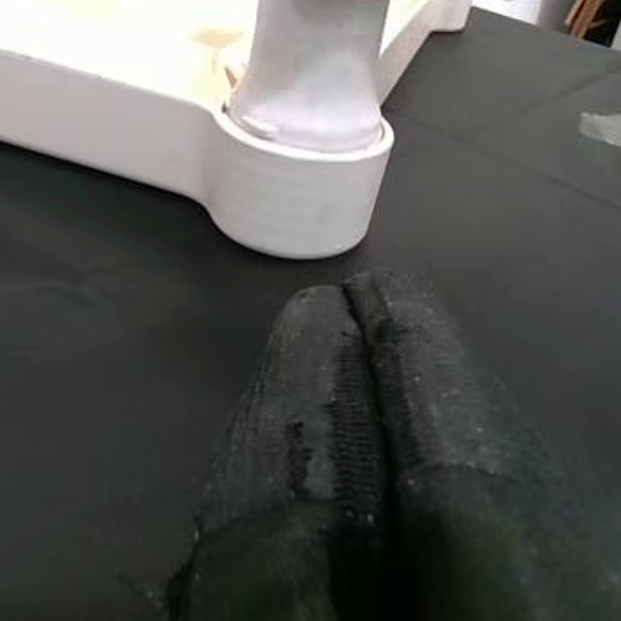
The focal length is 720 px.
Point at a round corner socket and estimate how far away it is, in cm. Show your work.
Location: (288, 203)
Edges: (206, 181), (379, 192)
Span in pixels = sqrt((379 - 206)^2 + (192 - 181)^2) = 173 px
True span: about 6.0 cm
Distance = focal length * true span / span in pixels = 720 * 6.0 / 173 = 25.0 cm
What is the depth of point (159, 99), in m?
0.244
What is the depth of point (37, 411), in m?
0.177
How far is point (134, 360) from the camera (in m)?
0.200
